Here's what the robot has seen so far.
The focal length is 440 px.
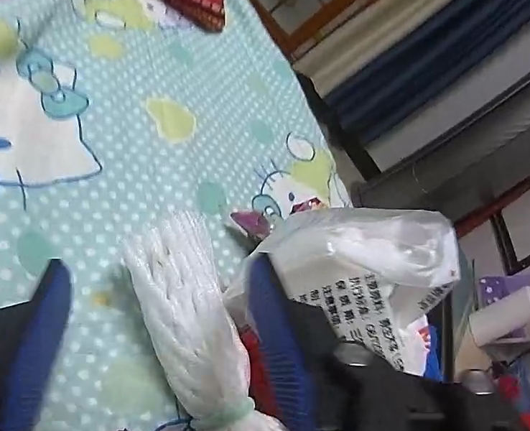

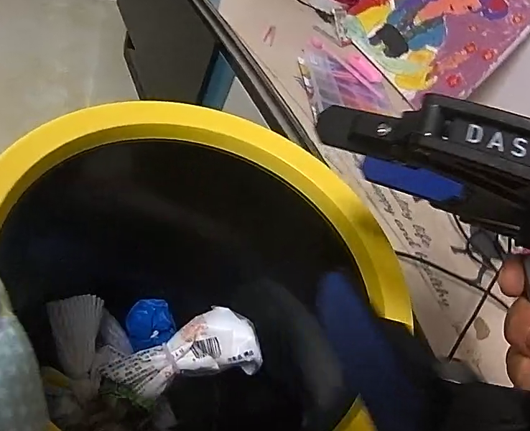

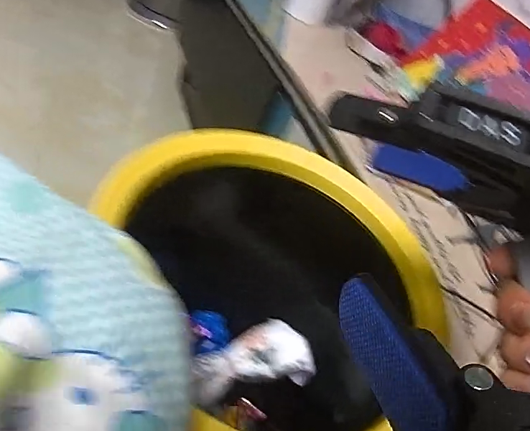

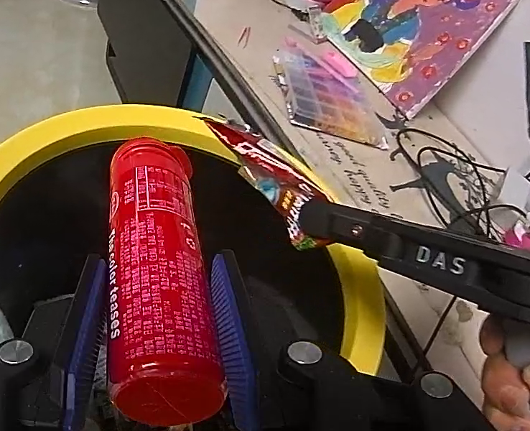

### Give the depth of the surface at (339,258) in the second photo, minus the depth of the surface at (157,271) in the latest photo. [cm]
21.3 centimetres

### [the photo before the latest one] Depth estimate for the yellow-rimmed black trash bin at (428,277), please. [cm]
34.4 centimetres

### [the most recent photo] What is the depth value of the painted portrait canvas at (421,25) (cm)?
67.7 centimetres

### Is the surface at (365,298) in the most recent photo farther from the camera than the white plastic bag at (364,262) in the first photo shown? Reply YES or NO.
YES

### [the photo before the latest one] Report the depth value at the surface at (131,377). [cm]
14.4 centimetres

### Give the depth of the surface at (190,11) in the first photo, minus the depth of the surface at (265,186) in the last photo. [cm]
5.9 centimetres

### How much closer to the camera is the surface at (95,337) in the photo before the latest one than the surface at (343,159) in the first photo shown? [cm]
202.1 centimetres

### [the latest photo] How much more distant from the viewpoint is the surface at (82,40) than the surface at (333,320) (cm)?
100.1 centimetres

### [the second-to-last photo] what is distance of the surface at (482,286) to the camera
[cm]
51.7 centimetres

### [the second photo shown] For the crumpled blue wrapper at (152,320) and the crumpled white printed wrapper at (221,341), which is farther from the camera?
The crumpled blue wrapper

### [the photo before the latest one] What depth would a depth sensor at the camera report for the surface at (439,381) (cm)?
8.0 centimetres

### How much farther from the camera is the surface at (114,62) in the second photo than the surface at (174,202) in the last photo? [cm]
108.2 centimetres

